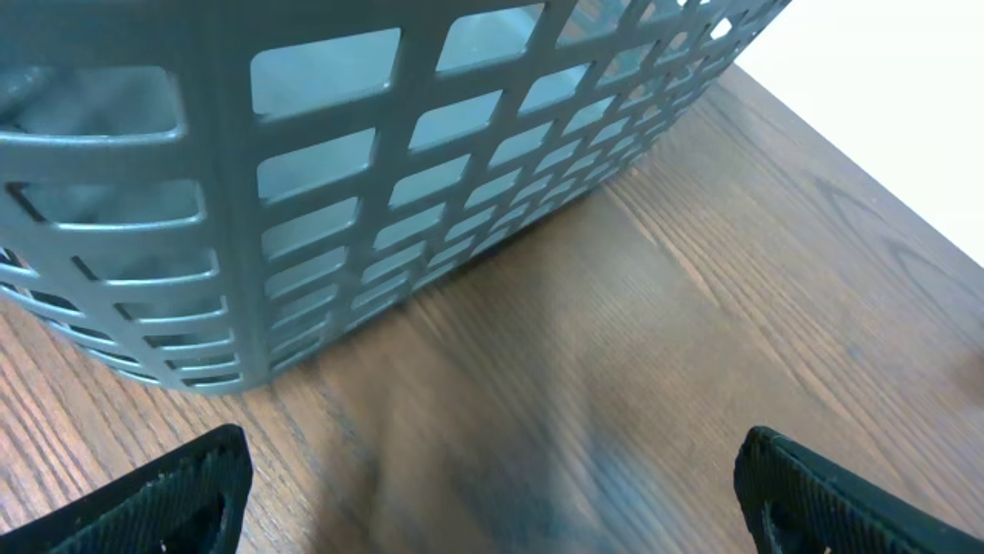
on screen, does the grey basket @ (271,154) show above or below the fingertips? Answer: Above.
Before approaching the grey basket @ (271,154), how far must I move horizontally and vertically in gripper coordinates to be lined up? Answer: Left by 3.7 cm, up by 5.4 cm.
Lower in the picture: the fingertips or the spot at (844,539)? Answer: The spot at (844,539).
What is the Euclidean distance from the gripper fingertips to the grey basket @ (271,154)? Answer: 6.7 cm.
